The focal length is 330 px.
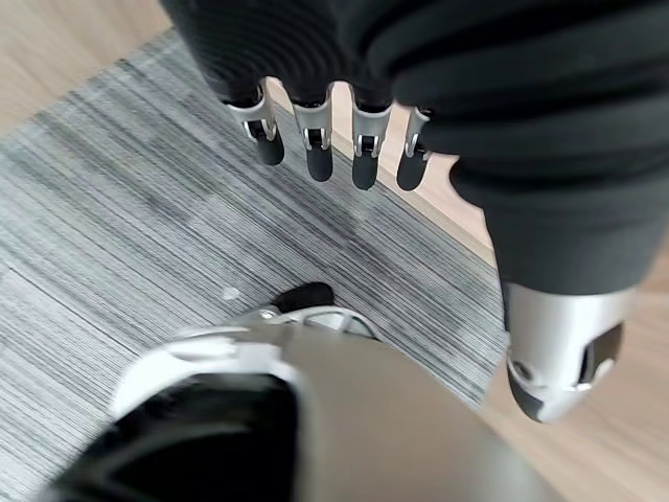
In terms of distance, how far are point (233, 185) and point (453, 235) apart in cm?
41.9

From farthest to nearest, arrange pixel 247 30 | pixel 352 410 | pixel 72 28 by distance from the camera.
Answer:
pixel 72 28 → pixel 352 410 → pixel 247 30

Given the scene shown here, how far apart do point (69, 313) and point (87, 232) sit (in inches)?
5.60

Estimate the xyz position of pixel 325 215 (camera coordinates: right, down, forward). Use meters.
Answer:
(-0.030, -0.098, 0.613)

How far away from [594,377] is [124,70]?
0.755m

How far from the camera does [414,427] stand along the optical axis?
5.42 inches

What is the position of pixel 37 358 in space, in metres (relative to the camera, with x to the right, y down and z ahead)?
(-0.523, 0.156, 0.561)

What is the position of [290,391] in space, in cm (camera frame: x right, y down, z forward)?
(-2.4, 5.9, 15.5)

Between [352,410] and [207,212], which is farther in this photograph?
[207,212]

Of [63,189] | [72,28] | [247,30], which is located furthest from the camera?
[63,189]

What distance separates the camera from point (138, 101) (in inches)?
23.05

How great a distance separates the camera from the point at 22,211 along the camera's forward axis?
0.562 meters

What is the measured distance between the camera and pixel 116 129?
1.904ft

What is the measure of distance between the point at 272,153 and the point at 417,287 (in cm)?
49.6

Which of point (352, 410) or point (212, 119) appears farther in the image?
point (212, 119)

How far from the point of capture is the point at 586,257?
52mm

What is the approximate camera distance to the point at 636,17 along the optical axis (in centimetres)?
3.6

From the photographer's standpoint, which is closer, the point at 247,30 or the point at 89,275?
the point at 247,30

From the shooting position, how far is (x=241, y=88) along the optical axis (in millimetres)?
107

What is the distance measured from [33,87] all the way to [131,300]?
354mm

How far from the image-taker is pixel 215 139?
596 millimetres

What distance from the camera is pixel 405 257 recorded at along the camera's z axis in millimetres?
624

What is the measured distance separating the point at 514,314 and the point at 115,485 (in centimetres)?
10.6
